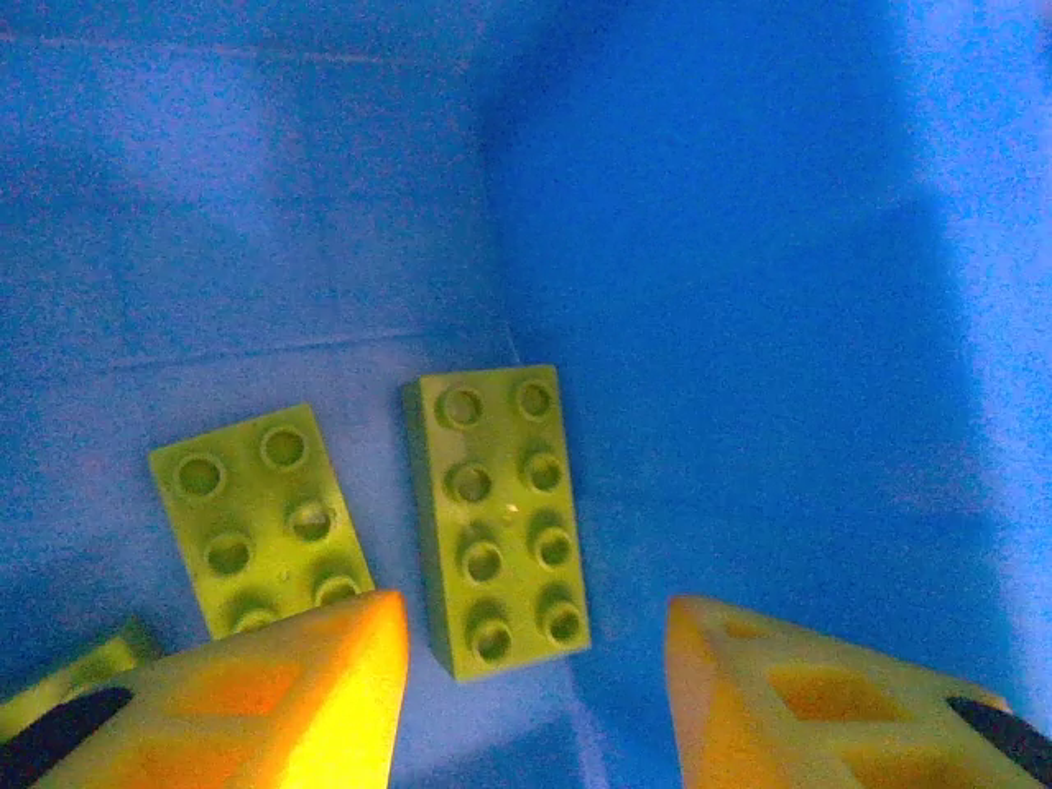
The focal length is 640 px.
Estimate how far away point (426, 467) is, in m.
0.131
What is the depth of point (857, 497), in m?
0.079
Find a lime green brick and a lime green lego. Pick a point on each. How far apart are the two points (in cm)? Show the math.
Lime green brick: at (125, 650), depth ≈ 11.0 cm
Lime green lego: at (487, 439), depth ≈ 13.4 cm
Offset across the image ≈ 7.1 cm
Depth offset = 13.4 − 11.0 = 2.4 cm
Straight-line distance = √(offset across the image² + depth offset²) = √(7.1² + 2.4²) = 7.5 cm
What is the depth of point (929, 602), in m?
0.073
